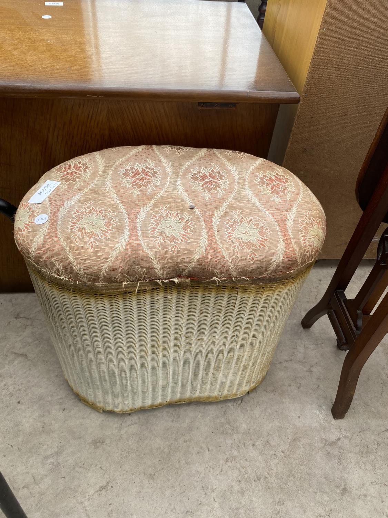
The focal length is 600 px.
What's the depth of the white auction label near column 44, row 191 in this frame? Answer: 107.3 cm.
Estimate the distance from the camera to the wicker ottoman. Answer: 100.1 cm.
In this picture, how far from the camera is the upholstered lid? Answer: 103.7 cm.
